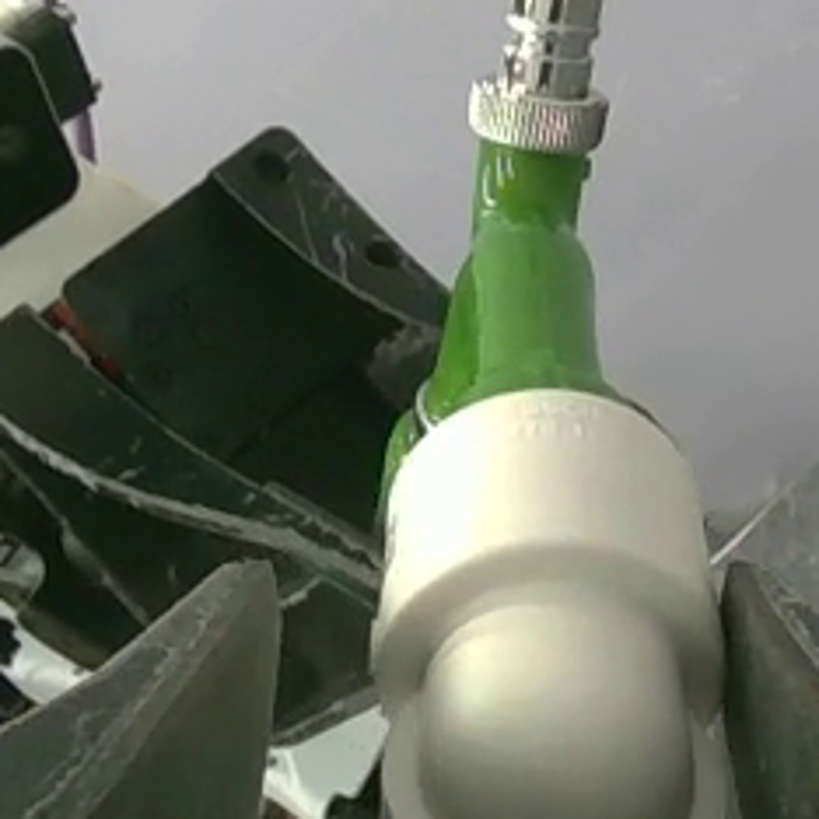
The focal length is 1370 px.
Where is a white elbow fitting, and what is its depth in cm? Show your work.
Position in the image: (544, 649)
Edge pixels: (390, 749), (722, 749)
Span in pixels = 722 - 390 = 332 px
Real span ≈ 3.3 cm
Depth = focal length · real span / span in pixels = 1370 · 3.3 / 332 = 13.6 cm
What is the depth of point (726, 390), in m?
0.821
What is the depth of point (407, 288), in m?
0.282
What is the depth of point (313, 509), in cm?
23.9
